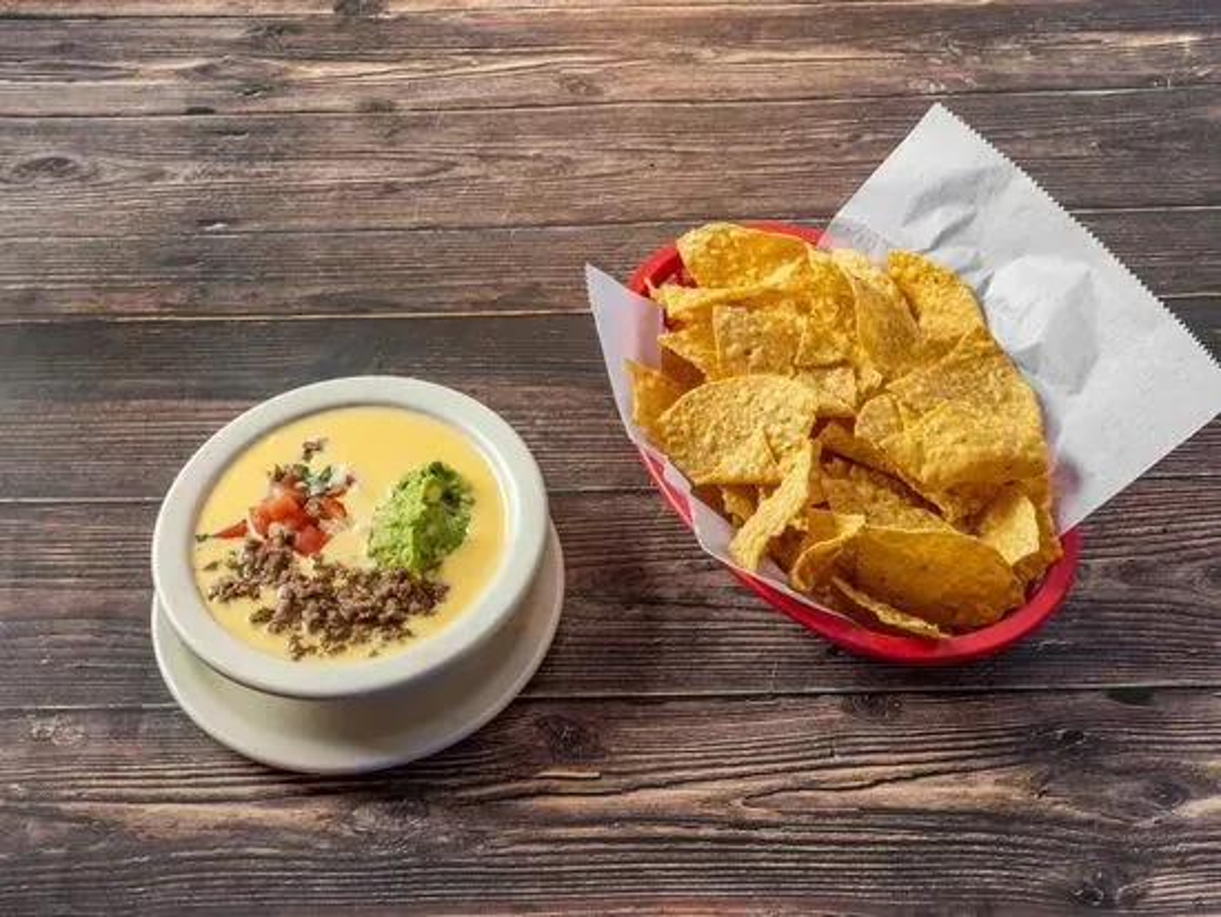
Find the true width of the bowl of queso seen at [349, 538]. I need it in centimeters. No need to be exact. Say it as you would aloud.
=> fifteen centimetres
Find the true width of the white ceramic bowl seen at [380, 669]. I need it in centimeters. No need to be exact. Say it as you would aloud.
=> fifteen centimetres
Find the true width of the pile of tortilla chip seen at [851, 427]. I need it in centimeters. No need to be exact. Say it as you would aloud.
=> fourteen centimetres
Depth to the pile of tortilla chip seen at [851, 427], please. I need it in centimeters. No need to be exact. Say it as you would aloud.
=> ninety-one centimetres
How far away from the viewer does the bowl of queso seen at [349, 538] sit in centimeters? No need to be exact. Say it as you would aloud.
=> eighty-six centimetres
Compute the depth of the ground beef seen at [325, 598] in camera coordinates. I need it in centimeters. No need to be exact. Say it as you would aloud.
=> eighty-four centimetres
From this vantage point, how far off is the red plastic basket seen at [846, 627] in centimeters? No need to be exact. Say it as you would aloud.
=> eighty-five centimetres
